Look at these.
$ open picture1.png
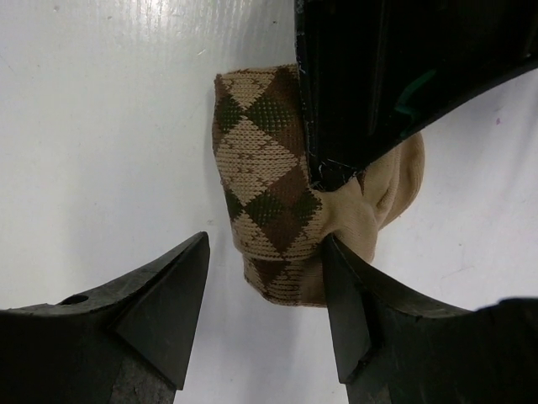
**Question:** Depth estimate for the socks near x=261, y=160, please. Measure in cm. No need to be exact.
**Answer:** 13 cm

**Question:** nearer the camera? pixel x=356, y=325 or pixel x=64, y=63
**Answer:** Pixel x=356, y=325

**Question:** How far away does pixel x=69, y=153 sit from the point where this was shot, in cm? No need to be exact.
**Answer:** 16 cm

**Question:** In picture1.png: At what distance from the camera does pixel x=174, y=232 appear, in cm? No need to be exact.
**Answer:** 18 cm

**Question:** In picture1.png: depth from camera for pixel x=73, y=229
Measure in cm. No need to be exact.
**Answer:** 17 cm

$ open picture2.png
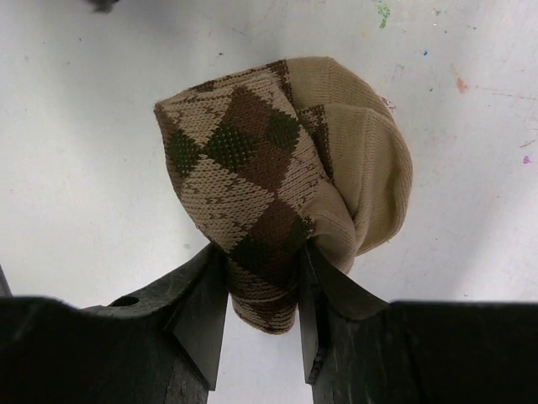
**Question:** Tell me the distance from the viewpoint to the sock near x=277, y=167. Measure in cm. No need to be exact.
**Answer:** 11 cm

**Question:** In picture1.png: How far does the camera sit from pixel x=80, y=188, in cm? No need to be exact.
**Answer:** 16 cm

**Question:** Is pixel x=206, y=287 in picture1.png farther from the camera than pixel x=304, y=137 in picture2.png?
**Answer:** Yes

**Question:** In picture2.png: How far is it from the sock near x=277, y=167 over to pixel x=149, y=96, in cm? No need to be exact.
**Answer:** 8 cm

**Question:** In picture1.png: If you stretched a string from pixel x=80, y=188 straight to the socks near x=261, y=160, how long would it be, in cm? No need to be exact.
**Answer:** 10 cm

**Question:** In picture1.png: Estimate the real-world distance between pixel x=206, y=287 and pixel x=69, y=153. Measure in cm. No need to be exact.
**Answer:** 10 cm

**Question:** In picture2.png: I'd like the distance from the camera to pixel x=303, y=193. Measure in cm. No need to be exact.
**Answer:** 11 cm

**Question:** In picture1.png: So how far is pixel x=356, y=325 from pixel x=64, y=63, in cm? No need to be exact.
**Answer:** 16 cm

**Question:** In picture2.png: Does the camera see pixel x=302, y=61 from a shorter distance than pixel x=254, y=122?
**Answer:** No

